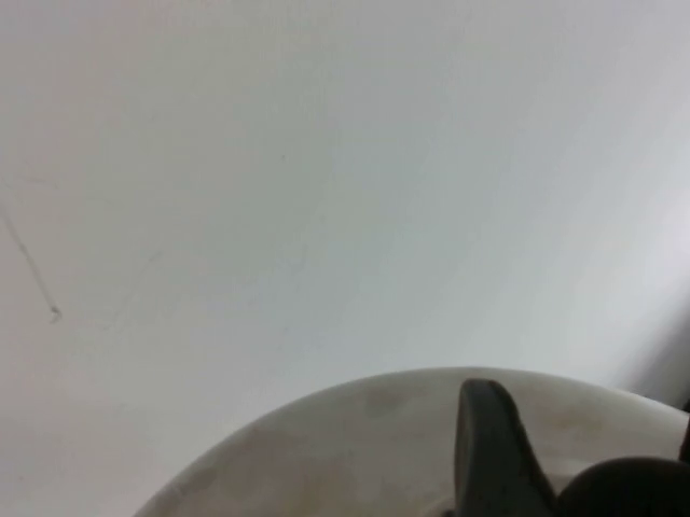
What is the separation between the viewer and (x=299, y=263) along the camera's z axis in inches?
19.38

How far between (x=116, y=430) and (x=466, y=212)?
13.26 inches

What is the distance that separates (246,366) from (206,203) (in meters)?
0.17

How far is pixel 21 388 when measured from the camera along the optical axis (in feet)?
1.33

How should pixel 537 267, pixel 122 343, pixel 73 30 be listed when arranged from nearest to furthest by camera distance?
pixel 73 30
pixel 122 343
pixel 537 267

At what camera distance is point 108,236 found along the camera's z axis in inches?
14.97

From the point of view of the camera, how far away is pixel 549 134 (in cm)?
58.2

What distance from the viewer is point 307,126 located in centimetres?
42.4

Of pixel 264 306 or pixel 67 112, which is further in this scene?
pixel 264 306

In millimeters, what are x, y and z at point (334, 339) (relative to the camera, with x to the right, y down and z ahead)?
(-5, 64, 576)

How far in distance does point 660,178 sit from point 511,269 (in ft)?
0.77

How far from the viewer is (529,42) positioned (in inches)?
19.65

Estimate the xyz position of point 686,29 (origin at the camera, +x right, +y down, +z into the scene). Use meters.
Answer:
(0.325, -0.224, 0.615)

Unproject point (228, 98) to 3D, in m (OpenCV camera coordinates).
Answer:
(-0.065, -0.098, 0.376)

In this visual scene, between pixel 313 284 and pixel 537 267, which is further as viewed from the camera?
pixel 537 267

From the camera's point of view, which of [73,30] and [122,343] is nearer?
[73,30]

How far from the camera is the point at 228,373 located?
51.8cm

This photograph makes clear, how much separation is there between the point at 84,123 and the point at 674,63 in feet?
1.83

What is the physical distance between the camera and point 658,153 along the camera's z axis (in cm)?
72.5

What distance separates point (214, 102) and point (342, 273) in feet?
0.65

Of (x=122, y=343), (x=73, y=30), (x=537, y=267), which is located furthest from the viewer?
(x=537, y=267)

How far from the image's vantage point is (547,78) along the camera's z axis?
0.53 metres

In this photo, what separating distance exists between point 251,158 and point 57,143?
11.8 centimetres
